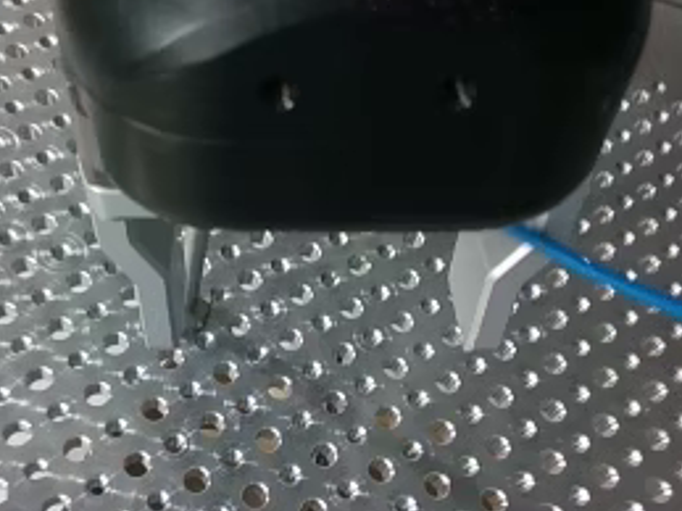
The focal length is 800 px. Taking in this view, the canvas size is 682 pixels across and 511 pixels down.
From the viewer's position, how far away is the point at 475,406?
0.969 feet

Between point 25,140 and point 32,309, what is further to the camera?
point 25,140

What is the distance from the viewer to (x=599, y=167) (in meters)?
0.374

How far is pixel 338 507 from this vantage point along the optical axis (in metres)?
0.264

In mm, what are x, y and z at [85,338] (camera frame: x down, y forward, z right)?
(29, 272, -89)

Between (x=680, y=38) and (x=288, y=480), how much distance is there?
1.051 feet

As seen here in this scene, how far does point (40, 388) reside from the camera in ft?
0.865

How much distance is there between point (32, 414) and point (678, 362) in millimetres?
244

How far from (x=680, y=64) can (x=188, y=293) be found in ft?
0.961

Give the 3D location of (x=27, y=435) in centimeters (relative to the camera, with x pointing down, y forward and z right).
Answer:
(5.9, 25.2, -10.2)

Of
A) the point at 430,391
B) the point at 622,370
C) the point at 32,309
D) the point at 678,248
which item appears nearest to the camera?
the point at 32,309

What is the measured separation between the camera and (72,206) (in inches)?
11.75

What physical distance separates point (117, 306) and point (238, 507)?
0.272 feet

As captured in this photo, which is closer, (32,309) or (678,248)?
(32,309)

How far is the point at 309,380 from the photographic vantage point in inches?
11.23

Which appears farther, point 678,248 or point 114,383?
point 678,248

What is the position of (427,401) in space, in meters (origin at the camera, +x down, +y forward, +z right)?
(0.053, 0.293, 0.031)

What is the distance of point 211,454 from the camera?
0.262 metres

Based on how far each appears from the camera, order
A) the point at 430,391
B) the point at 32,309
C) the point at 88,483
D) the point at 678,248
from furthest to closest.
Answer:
1. the point at 678,248
2. the point at 430,391
3. the point at 32,309
4. the point at 88,483

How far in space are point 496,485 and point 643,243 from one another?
0.135 metres

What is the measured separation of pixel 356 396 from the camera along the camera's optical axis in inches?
11.26

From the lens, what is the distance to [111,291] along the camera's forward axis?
0.930ft

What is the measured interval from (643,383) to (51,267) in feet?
0.748
